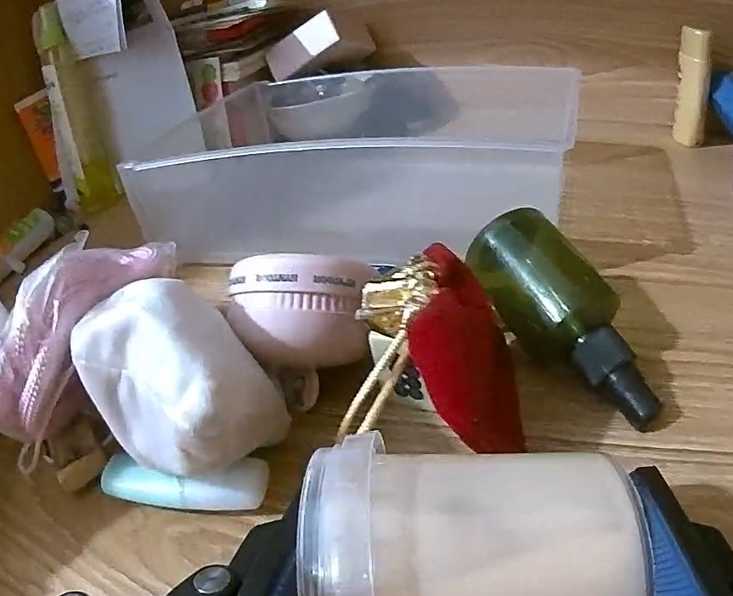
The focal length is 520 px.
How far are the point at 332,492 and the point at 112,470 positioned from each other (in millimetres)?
138

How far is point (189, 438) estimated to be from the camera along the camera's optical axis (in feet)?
0.453

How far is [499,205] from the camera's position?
0.754 feet

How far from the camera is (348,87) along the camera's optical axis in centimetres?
38.3

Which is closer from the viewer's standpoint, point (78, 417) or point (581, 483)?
point (581, 483)

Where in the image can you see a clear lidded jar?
(482, 581)

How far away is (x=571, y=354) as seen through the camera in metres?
0.175

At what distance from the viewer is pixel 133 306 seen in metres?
0.159

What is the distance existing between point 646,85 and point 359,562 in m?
0.459

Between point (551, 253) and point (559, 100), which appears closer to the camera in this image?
point (551, 253)

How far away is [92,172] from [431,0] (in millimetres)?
355

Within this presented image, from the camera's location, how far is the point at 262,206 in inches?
11.06

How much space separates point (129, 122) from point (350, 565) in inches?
19.33

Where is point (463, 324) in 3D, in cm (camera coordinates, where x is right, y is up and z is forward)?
(2.8, -0.7, 14.8)

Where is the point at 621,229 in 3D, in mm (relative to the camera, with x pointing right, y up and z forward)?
(144, 42, 275)

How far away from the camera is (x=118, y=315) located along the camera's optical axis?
0.158 metres

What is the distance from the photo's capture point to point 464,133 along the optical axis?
371 mm

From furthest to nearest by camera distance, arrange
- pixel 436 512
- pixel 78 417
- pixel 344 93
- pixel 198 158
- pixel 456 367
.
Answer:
pixel 344 93 → pixel 198 158 → pixel 78 417 → pixel 456 367 → pixel 436 512
